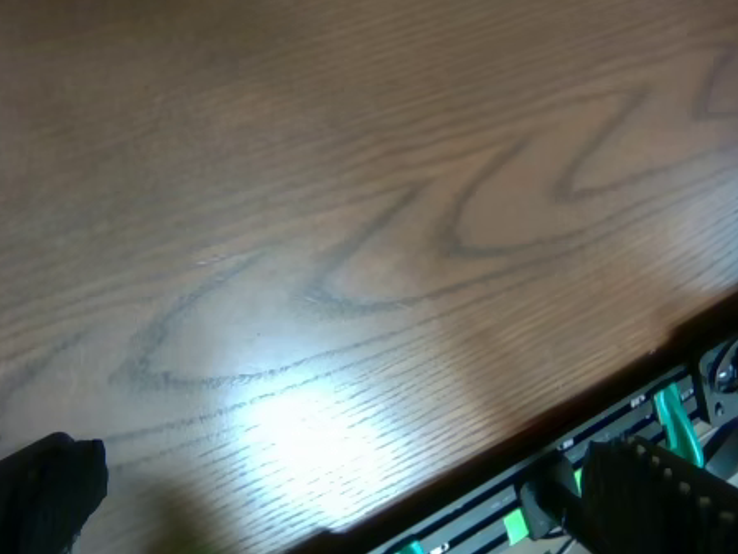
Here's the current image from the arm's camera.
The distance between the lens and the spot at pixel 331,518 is 35.8 cm.
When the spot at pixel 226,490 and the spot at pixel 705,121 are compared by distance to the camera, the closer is the spot at pixel 226,490.
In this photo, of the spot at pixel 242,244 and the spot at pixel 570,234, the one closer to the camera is the spot at pixel 242,244.
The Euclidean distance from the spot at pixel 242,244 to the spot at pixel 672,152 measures 33.2 cm.
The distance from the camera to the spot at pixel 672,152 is 41.5 cm.
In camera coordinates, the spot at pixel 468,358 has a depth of 37.6 cm.
